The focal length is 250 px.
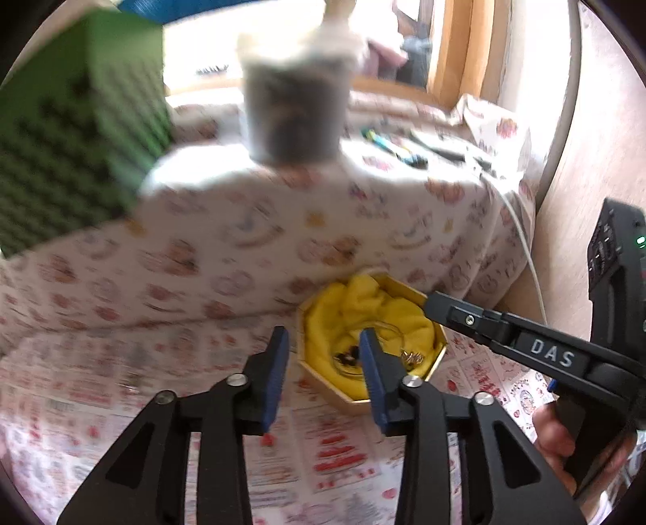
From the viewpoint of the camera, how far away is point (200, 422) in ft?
0.200

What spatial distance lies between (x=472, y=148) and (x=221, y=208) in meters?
0.267

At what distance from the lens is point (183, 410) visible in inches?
2.47

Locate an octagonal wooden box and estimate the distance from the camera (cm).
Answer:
[437, 355], 17.0 cm

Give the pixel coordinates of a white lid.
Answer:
[296,46]

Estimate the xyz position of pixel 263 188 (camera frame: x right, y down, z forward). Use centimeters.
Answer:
(-3.7, -5.2, 15.0)

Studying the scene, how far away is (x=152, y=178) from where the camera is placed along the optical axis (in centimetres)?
14.1

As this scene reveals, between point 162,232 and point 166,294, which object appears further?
point 166,294

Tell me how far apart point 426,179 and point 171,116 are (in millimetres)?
240

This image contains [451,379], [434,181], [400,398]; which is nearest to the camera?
[400,398]

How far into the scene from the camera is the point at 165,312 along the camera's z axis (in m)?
0.207

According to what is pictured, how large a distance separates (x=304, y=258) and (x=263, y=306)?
0.069 m

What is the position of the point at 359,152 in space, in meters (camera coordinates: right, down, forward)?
(0.032, -0.099, 0.192)

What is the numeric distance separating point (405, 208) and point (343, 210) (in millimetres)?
51

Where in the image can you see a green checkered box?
(76,133)

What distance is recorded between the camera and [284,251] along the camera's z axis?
0.636 feet

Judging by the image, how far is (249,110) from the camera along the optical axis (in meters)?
0.138

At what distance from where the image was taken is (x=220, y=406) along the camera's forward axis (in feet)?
0.203

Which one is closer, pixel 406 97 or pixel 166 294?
pixel 166 294

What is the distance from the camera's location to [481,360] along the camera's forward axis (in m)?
0.225
